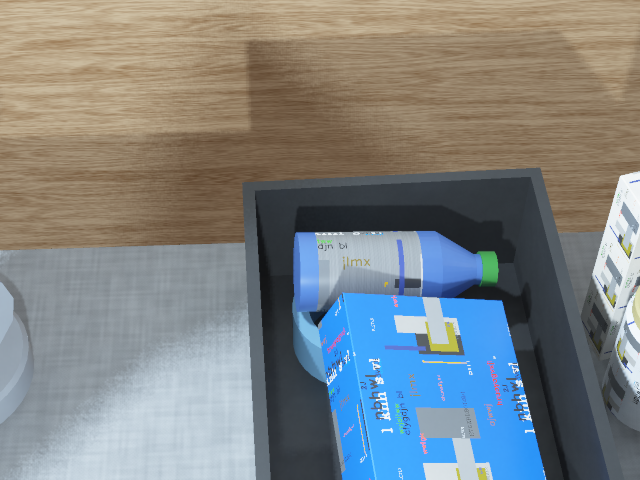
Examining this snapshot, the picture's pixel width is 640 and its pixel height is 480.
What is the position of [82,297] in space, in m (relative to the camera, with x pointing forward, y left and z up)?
(1.110, 0.218, -0.053)

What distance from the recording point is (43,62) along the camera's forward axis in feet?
4.574

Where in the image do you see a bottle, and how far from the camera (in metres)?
(384, 266), 0.989 metres

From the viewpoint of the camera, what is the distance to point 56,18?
1.347 m

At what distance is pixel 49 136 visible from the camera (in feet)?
4.868

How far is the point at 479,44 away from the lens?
55.31 inches

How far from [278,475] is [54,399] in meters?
0.208

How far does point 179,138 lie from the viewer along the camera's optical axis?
149.7 centimetres

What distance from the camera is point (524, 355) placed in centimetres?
106.8

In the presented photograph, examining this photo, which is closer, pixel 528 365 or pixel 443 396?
pixel 443 396

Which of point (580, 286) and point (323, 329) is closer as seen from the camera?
point (323, 329)

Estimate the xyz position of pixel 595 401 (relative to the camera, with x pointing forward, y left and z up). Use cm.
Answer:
(89.8, -20.5, -12.0)

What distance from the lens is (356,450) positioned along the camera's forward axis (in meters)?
0.898

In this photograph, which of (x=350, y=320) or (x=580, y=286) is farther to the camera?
(x=580, y=286)

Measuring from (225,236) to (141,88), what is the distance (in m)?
0.285

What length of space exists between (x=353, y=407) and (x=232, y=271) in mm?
266

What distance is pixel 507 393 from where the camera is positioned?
0.946 m

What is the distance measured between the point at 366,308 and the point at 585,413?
18.3cm
